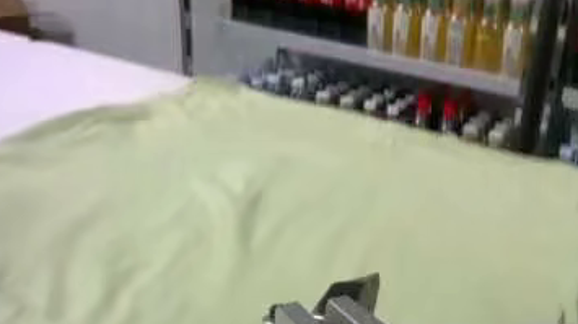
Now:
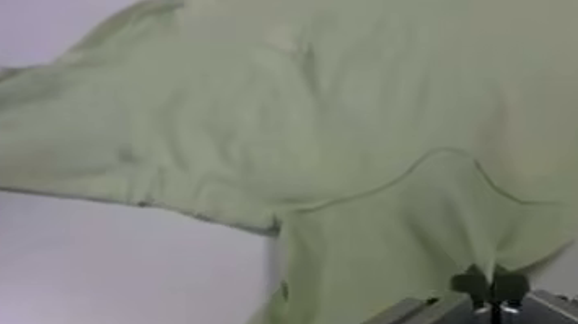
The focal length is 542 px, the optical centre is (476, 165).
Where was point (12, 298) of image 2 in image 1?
out of view
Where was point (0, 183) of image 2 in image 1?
out of view
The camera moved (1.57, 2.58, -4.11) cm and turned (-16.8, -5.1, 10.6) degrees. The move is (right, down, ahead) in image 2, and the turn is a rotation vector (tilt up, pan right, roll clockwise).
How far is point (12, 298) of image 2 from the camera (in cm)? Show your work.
In image 1: out of view, so can't triangulate
Depth by eye ~ 31.7 cm
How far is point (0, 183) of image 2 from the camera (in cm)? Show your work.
In image 1: out of view, so can't triangulate
Depth by eye ~ 39.3 cm
